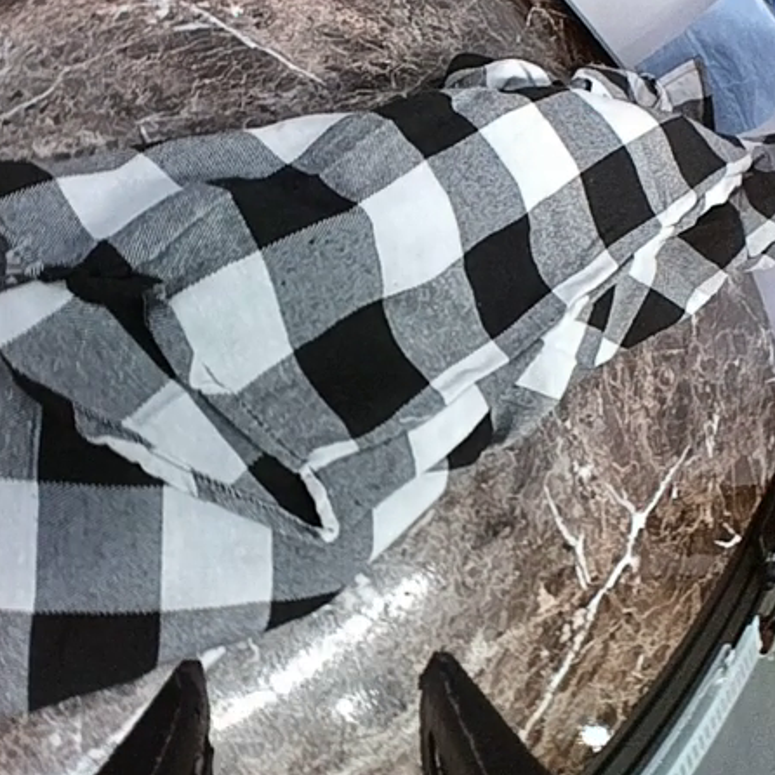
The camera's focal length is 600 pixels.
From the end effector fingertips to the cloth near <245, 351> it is 12 cm.
